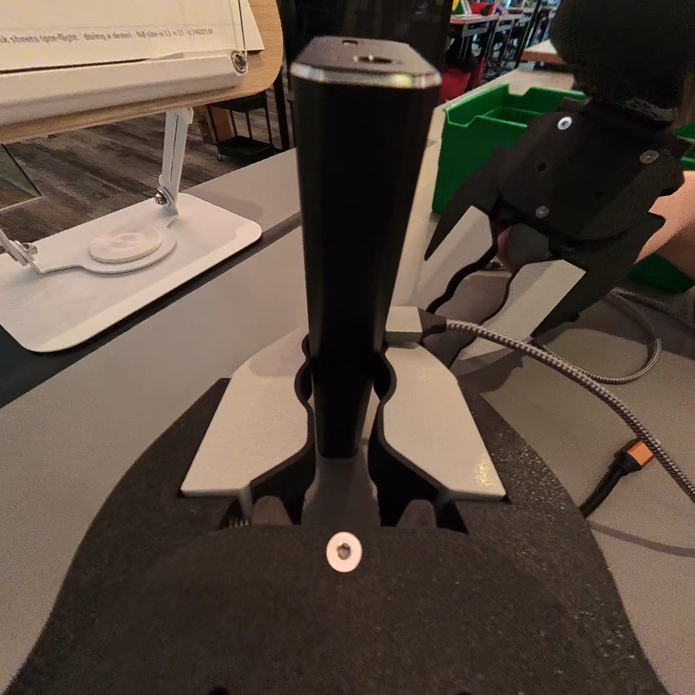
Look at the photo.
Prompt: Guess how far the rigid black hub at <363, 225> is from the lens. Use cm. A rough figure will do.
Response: 6

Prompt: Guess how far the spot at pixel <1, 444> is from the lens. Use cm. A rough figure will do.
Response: 17

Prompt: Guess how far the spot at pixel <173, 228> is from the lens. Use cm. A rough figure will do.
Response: 32

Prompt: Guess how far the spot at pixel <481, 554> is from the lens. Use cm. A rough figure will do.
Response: 5

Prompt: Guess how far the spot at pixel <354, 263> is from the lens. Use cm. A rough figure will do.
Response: 7

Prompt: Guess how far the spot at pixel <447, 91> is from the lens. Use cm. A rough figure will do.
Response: 368

